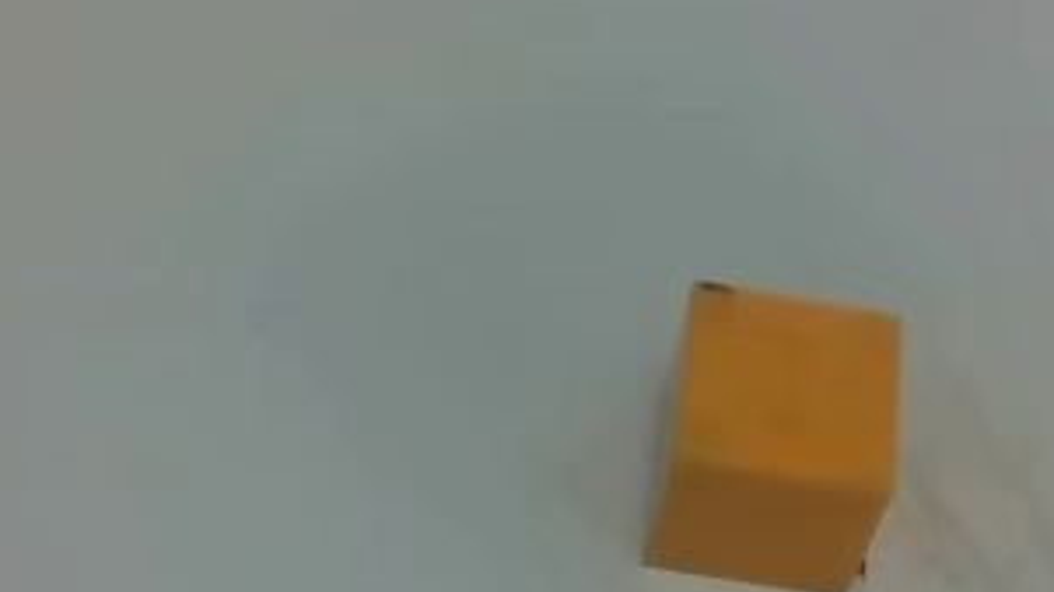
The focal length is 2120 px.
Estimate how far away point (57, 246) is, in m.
0.437
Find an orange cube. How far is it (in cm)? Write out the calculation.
Pixel: (786, 408)
Endpoints: (758, 582), (809, 302)
Size in pixels = √((809 - 758)² + (582 - 302)²) = 285 px
Actual size ≈ 5.4 cm
Depth = focal length · actual size / size in pixels = 2120 · 5.4 / 285 = 40.2 cm
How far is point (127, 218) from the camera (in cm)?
44.2
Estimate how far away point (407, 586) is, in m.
0.402
